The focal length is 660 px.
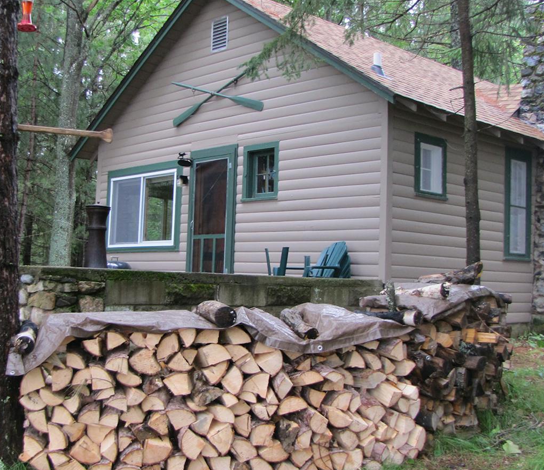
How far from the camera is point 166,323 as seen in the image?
3455 mm

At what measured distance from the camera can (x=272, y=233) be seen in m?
9.12

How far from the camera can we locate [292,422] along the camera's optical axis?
3.72 meters

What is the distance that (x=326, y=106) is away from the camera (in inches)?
340

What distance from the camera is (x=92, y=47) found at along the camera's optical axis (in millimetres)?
17979

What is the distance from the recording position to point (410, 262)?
831cm

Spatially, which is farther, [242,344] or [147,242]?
[147,242]

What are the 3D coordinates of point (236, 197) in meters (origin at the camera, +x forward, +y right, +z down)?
(9.54, -0.52, -0.54)

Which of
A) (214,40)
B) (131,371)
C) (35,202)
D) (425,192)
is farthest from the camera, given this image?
(35,202)

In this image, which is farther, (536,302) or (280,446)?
(536,302)

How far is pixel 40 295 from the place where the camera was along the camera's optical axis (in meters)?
5.07

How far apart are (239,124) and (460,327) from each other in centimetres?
568

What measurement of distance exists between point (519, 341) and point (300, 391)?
7.12 m

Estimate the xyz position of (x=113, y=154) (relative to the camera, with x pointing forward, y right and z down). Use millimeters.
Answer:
(11619, -2820, -1440)

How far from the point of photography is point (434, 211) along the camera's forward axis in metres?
8.71

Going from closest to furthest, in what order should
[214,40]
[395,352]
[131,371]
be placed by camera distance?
[131,371], [395,352], [214,40]

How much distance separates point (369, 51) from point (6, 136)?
312 inches

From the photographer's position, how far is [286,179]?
29.5ft

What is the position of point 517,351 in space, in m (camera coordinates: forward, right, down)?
(9.00, 3.21, 1.52)

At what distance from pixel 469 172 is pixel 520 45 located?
2.47 metres

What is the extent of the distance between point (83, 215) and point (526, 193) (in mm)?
13178

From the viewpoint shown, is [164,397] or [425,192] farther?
[425,192]

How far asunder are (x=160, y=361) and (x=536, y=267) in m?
8.52
